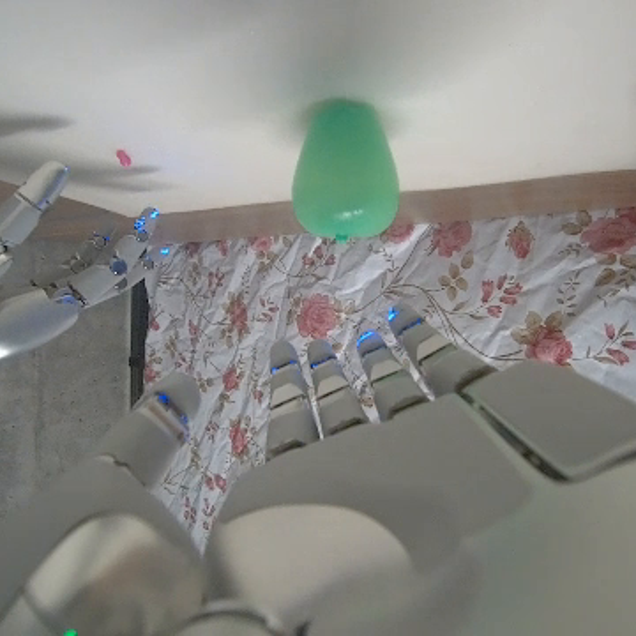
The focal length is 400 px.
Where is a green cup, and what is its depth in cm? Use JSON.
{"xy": [345, 166], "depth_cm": 22.9}
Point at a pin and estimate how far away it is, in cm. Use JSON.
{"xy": [121, 159], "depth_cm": 33.4}
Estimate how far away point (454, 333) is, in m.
0.604
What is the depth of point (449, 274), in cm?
61.4
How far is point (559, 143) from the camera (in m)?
0.283
